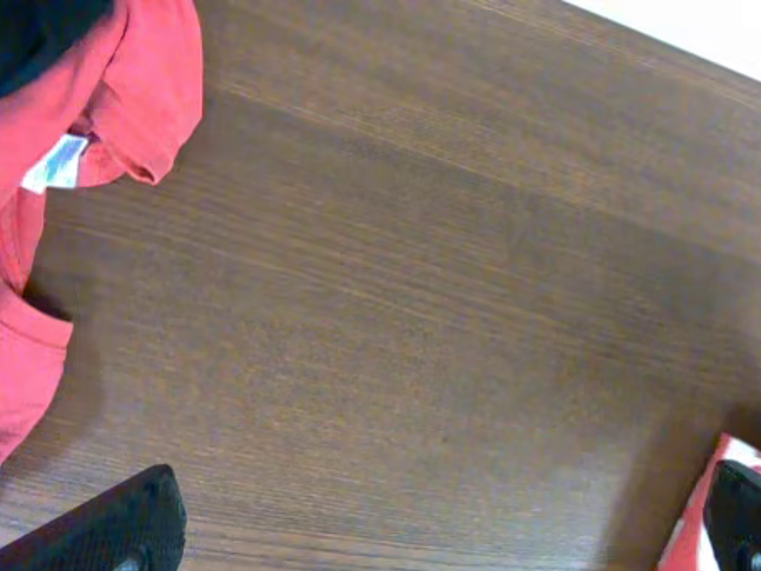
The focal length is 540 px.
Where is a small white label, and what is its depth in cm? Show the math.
Location: (52, 174)
Endpoints: (39, 192), (87, 142)
Size in the image = √((87 - 39)² + (192 - 142)²) = 69 px
Actual size ≈ 3.9 cm
Distance from the camera = focal length · actual size / size in the image = 540 · 3.9 / 69 = 30.5 cm
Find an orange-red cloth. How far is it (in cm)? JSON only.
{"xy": [119, 94], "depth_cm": 28.6}
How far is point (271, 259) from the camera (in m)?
0.33
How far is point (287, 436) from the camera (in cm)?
31.8
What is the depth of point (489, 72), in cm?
37.4
